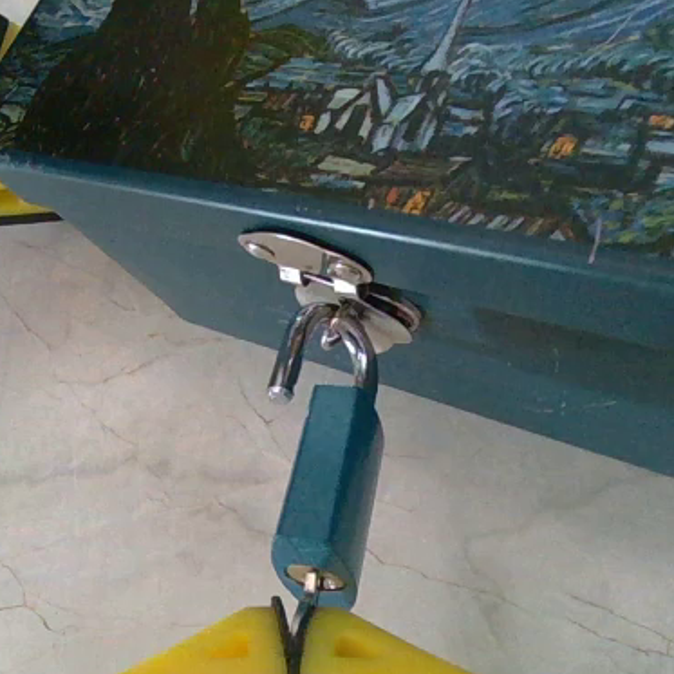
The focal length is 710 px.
Compared with the hasp at (326, 284), the starry-night box at (526, 131) sits to the right in the photo.
The vertical direction in the picture that takes the small teal-blue padlock at (326, 481) to the hasp at (326, 284) is up.
In this picture, the small teal-blue padlock at (326, 481) is positioned, with respect to the starry-night box at (526, 131), to the left.
